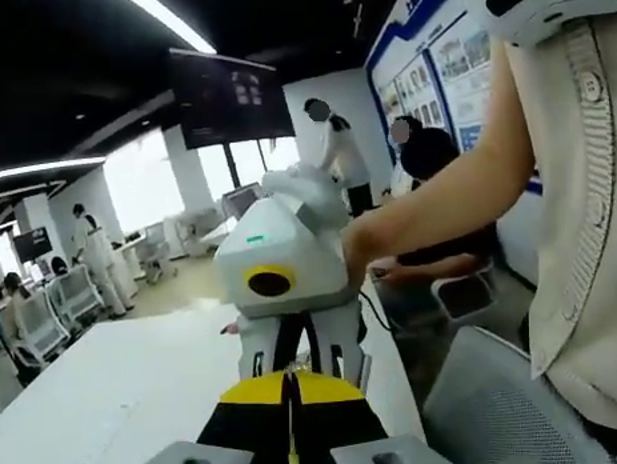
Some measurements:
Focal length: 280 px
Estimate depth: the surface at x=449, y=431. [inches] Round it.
10 inches.

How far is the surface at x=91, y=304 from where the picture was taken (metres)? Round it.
2.43 metres.

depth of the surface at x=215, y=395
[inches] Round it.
19 inches.

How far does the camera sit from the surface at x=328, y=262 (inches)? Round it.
6 inches.

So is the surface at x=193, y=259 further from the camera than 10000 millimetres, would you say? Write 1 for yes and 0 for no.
0

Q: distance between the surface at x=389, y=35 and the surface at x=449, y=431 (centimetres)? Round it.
351 centimetres.

